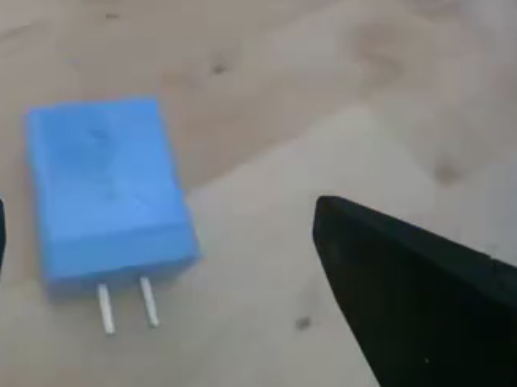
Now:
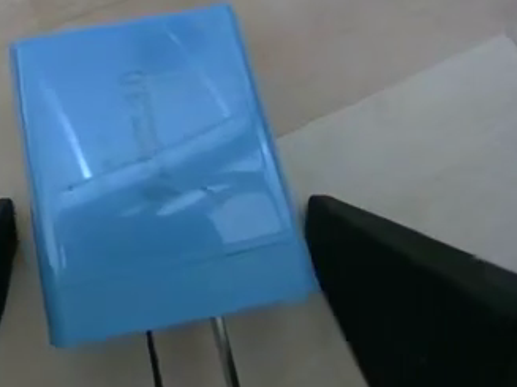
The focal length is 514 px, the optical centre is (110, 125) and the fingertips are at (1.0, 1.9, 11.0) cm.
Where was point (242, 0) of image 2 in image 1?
[212, 85]
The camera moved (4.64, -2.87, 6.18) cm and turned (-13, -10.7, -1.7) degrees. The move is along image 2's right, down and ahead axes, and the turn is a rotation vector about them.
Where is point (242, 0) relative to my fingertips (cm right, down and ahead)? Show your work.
Same point in image 1: (212, 85)
Lens distortion: small
Corrected for the turn = (212, 85) rotated by (13, 10.7, 1.7) degrees = (328, -38)
Parallax in x = 328 - 242 = 86 px
Pixels from centre = 328 - 110 = 218 px
Depth = (focal length * move right - pixels from centre * move ahead) / parallax = (514 * 4.64 - 218 * 6.18) / 86 = (2384.96 - 1347.24) / 86 = 1037.72 / 86 = 12.1 cm
Right of the camera = (x - centre x) * depth / focal length = (242 - 110) * 12.1 / 514 = 3.1 cm
Down from the camera = (y - centre y) * depth / focal length = (0 - 125) * 12.1 / 514 = -2.9 cm
Offset = (right, down, depth) - fingertips = (3.1, -2.9, 12.1) - (1.0, 1.9, 11.0) = (2.1, -4.8, 1.1) cm
Between the fingers? no
